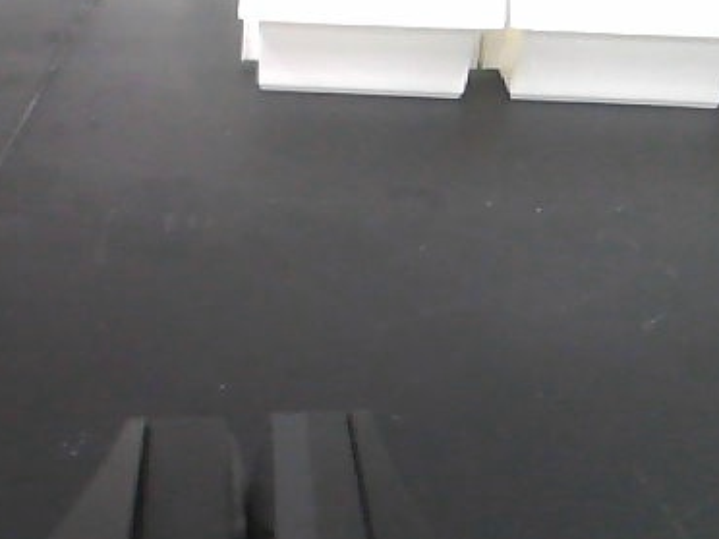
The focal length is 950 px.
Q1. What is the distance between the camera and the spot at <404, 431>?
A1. Around 348 mm.

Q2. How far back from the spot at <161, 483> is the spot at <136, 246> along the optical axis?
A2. Around 333 mm.

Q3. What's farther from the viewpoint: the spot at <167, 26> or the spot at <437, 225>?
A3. The spot at <167, 26>.

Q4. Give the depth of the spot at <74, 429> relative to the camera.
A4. Around 328 mm.

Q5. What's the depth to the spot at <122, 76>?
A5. Around 601 mm.

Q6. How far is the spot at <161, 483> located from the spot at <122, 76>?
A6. Around 541 mm.

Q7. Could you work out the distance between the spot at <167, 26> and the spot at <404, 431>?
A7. Around 442 mm.

